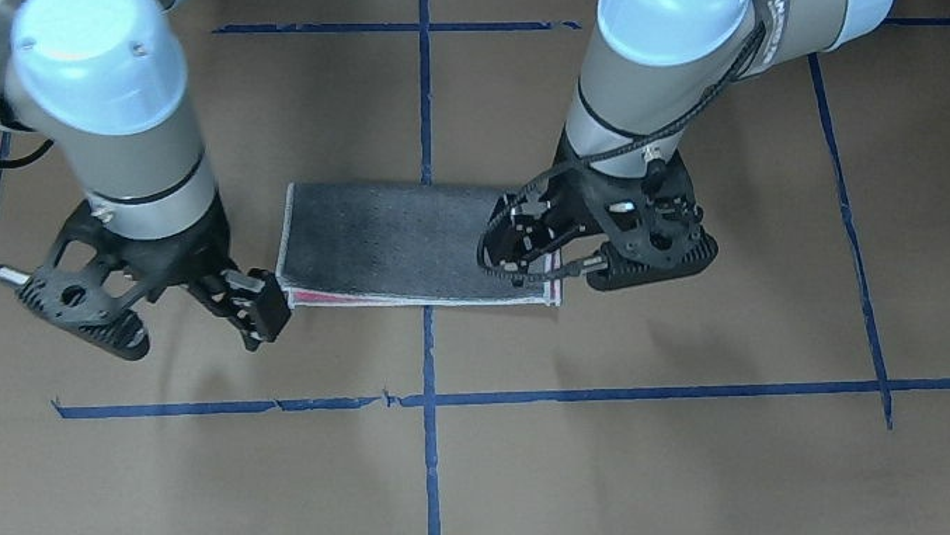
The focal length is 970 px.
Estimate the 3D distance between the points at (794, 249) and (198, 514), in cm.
57.9
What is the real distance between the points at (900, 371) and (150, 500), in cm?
65.4
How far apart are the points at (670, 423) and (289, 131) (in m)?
0.454
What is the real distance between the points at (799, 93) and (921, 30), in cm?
16.3
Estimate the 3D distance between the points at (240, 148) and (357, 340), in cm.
22.9
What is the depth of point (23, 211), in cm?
88.4
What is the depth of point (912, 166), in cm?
95.8
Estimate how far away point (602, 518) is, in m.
0.796
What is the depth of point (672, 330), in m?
0.873
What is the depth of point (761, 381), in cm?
85.1
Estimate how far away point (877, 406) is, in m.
0.847
